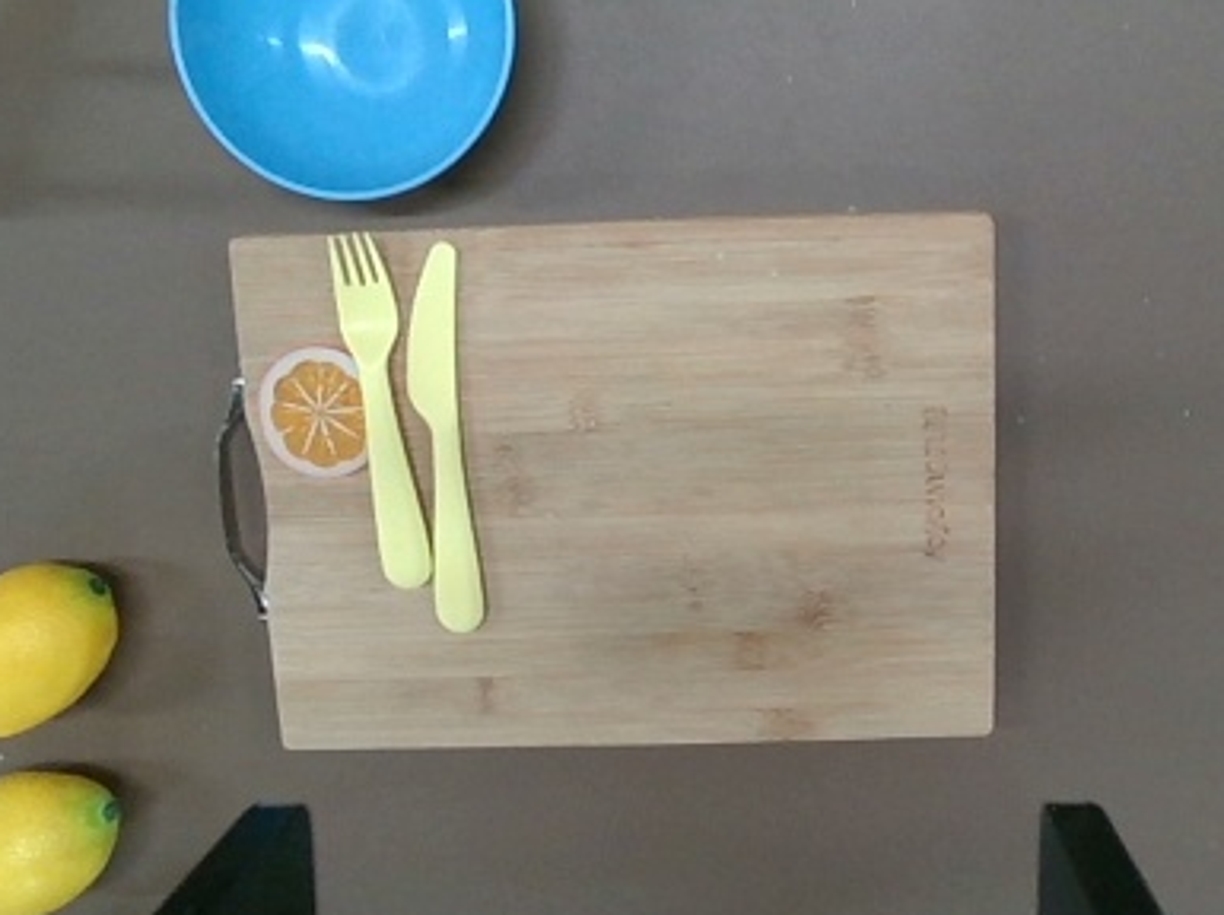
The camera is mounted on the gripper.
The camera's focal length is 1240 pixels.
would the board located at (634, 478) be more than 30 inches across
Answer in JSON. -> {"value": false}
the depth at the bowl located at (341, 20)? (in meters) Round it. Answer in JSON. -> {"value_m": 0.51}
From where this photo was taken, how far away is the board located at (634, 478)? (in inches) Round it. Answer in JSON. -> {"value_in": 21}
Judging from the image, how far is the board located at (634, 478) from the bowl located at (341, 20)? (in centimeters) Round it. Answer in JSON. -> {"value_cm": 23}
